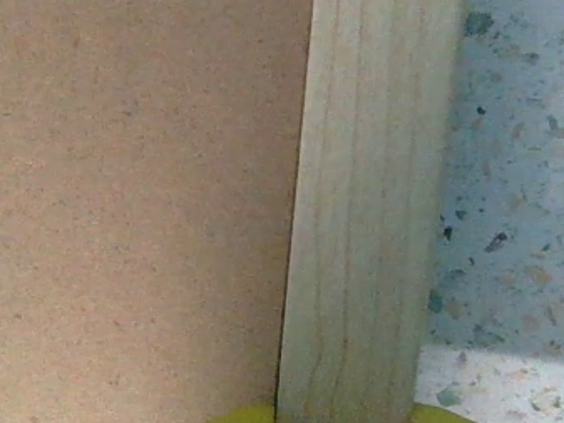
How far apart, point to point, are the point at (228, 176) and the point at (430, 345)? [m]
0.044m
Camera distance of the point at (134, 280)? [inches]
4.6in
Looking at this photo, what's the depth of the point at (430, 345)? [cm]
10.9cm
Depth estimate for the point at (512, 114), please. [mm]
98mm
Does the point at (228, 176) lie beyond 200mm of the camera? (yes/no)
no
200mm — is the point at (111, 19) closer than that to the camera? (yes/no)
yes
